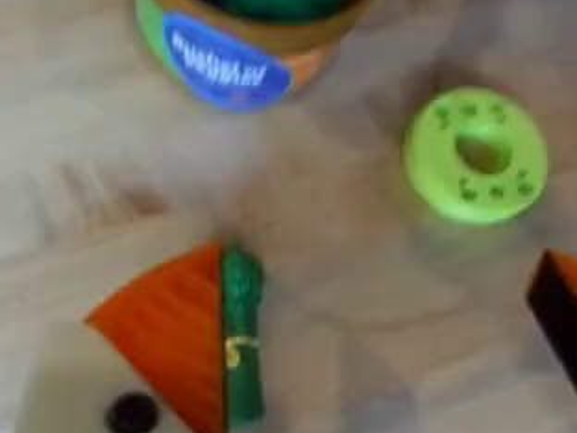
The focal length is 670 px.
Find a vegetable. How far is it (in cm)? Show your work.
Position in the image: (241, 334)
Edge pixels: (242, 248), (242, 426)
Size in the image = 426 - 248 = 178 px
Real size: about 9.9 cm
Distance = focal length * real size / size in the image = 670 * 9.9 / 178 = 37.3 cm
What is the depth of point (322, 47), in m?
0.372
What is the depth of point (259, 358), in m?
0.379
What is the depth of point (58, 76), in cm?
42.8
